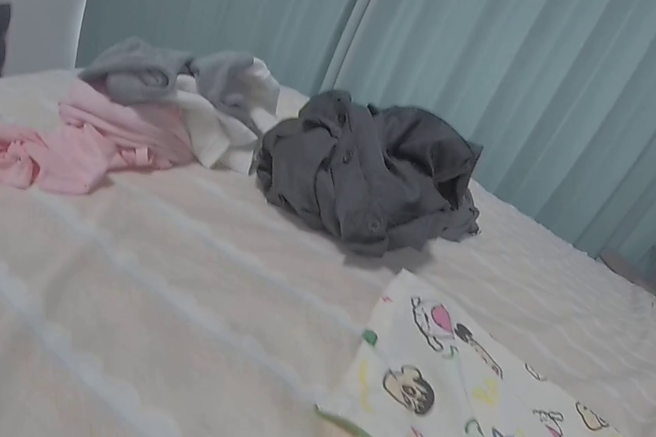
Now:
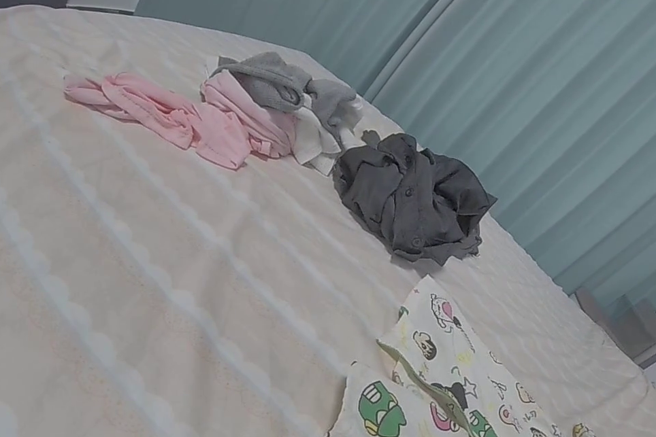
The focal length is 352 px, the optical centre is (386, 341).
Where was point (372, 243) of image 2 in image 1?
[313, 244]
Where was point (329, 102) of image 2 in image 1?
[216, 75]
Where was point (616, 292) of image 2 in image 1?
[645, 244]
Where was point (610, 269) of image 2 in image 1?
[633, 220]
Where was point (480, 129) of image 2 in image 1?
[451, 101]
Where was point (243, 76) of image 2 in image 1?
[99, 78]
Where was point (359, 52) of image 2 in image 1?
[301, 56]
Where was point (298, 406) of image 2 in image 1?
out of view
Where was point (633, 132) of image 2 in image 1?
[618, 62]
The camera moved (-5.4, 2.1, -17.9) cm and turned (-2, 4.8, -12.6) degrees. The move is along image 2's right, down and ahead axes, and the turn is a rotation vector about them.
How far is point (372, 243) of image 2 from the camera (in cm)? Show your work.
Same point in image 1: (313, 244)
Lens distortion: small
With the camera's turn undone = (313, 244) rotated by (2, -4.8, 12.6) degrees = (306, 211)
Disparity in x = 306 − 372 = -66 px
Pixels from centre = 306 − 386 = -80 px
Depth = (focal length × move right − pixels from centre × move ahead) / disparity = (352 × (-5.4) − (-80) × (-17.9)) / (-66) = (-1900.8 − 1432) / (-66) = -3332.8 / (-66) = 50.5 cm
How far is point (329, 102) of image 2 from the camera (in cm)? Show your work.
Same point in image 1: (216, 75)
Lens distortion: too large to triangulate
Estimated depth ≈ 45.5 cm
